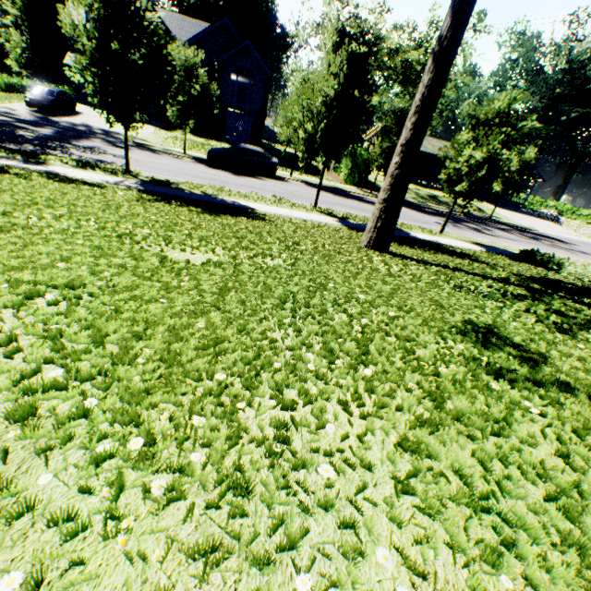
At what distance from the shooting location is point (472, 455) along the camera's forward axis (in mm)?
2020

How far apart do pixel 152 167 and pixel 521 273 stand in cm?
1658

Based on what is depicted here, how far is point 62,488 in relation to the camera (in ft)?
4.47

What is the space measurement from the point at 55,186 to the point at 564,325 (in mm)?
12273

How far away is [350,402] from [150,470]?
4.39 ft

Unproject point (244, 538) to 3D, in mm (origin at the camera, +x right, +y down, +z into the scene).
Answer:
(-230, 1090, 1324)

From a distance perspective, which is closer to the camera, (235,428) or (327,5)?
(235,428)

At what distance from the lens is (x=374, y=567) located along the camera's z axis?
4.35ft

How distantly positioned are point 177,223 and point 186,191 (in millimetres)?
5548

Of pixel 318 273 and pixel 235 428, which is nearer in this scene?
pixel 235 428

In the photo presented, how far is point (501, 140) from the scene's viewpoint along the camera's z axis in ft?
40.6

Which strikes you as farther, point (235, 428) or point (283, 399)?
point (283, 399)

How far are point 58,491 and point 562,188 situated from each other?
357 feet

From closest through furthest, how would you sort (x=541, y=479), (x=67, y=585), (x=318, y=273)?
(x=67, y=585) → (x=541, y=479) → (x=318, y=273)

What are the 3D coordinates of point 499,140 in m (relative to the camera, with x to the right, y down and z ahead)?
(8.15, -6.19, 11.83)

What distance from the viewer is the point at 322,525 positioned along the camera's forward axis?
1.44m

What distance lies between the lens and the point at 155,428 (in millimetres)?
1732

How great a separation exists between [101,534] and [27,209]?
6.29 metres

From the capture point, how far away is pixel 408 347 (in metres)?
3.27

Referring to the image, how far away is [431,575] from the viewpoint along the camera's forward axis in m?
1.31

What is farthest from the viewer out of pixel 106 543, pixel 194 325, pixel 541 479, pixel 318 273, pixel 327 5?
pixel 327 5

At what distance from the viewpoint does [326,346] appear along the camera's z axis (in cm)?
282

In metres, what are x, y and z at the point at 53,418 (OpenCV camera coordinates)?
(-1.36, 0.69, 1.66)
